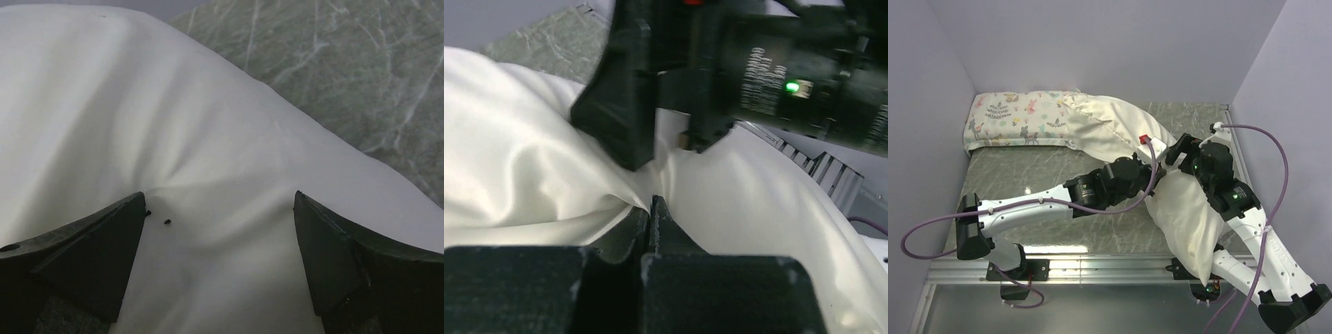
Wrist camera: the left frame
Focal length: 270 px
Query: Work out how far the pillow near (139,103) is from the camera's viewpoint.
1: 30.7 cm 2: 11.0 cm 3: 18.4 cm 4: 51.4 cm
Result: 3
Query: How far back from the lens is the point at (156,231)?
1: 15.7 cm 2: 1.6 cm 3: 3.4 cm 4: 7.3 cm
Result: 1
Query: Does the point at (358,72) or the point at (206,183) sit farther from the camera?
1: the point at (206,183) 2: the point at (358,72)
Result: 2
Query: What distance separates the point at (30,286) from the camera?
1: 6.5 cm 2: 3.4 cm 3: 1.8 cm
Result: 1
